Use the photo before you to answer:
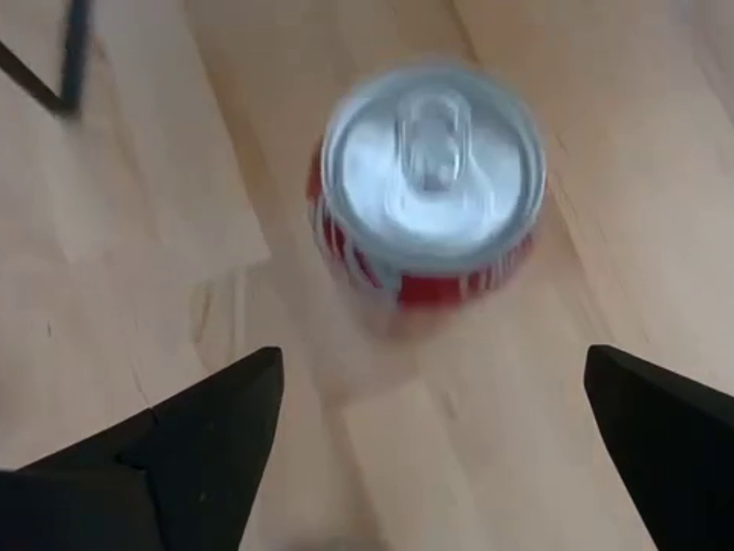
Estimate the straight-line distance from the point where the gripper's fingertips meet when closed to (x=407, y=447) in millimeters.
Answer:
123

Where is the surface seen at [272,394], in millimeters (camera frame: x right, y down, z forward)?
(-19, 24, 100)

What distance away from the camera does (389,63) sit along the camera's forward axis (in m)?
0.261

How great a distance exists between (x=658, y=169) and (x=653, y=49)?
0.072 metres

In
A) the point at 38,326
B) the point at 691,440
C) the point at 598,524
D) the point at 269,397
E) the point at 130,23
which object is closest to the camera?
the point at 691,440

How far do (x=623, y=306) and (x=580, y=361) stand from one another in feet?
0.115

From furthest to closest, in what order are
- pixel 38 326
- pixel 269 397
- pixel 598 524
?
pixel 38 326 → pixel 598 524 → pixel 269 397

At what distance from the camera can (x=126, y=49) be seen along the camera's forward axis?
26.6 centimetres

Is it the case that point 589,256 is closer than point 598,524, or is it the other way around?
point 598,524

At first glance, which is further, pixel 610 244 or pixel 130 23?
pixel 130 23

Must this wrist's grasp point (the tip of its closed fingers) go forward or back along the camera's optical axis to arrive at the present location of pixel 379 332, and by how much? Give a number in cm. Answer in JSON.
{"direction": "forward", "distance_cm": 12.1}

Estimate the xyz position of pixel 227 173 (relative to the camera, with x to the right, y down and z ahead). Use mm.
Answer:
(-69, -50, 249)

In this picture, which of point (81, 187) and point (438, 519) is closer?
point (438, 519)

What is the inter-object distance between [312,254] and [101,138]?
0.404ft

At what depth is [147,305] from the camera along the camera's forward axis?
234 mm

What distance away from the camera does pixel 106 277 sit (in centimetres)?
23.8

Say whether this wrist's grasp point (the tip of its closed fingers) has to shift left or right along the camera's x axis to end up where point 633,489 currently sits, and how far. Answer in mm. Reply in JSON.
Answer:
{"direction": "right", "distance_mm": 32}

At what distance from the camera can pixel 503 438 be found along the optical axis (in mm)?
217

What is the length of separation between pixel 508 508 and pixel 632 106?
0.212 metres

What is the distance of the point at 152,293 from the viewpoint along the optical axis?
23.6 cm

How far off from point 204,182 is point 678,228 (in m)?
0.237

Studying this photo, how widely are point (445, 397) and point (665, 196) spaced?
152 millimetres

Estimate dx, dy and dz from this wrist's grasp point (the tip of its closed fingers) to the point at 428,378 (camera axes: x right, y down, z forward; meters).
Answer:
(0.012, 0.028, 0.116)

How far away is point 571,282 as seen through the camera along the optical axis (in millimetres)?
233

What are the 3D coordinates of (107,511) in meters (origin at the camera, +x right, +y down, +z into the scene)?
(-0.027, 0.025, 0.053)

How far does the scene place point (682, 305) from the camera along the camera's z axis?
0.752ft

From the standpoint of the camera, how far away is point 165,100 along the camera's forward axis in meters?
0.259
